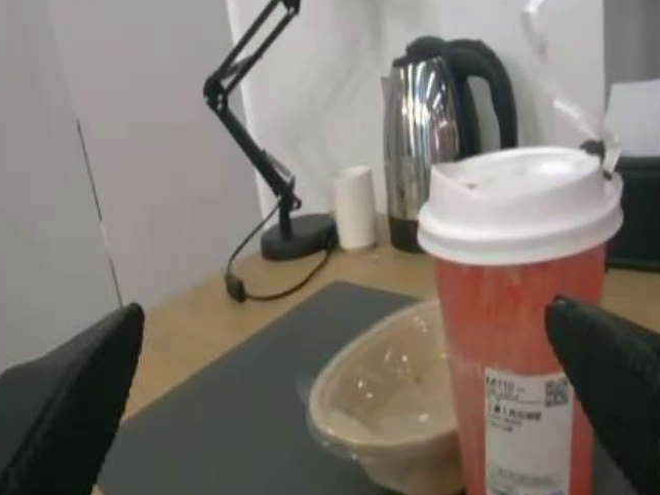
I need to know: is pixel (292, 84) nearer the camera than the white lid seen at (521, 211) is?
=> no
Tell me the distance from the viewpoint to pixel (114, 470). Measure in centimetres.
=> The camera is 46.7 cm from pixel (114, 470).
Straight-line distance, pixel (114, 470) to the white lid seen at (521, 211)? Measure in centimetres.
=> Just about 42.5 cm.
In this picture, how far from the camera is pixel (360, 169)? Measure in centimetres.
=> Depth: 84.4 cm.
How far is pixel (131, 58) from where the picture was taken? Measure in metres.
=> The camera is 1.192 m from pixel (131, 58).
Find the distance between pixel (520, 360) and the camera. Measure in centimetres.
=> Estimated at 22.1 cm.
